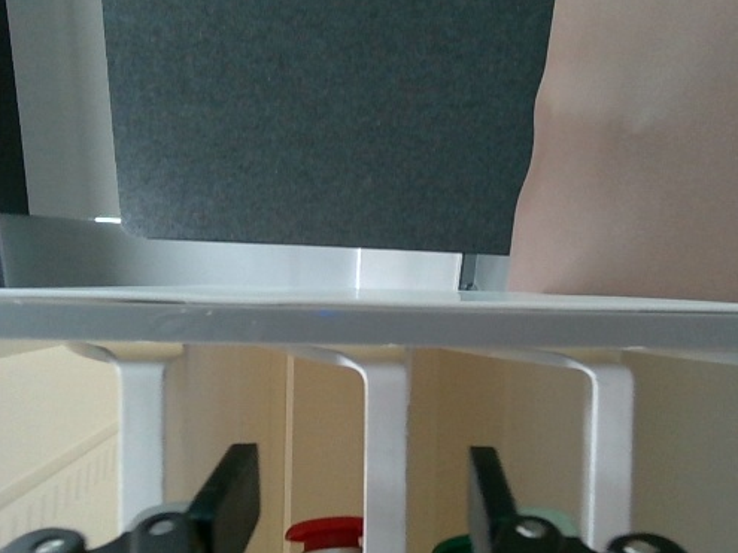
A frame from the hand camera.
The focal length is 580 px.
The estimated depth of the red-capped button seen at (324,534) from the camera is 23.9 cm.
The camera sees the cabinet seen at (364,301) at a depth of 16.2 cm.
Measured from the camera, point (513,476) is 26.0 cm away.
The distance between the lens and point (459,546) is 27.4 cm.
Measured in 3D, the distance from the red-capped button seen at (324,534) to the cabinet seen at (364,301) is 12.7 cm.
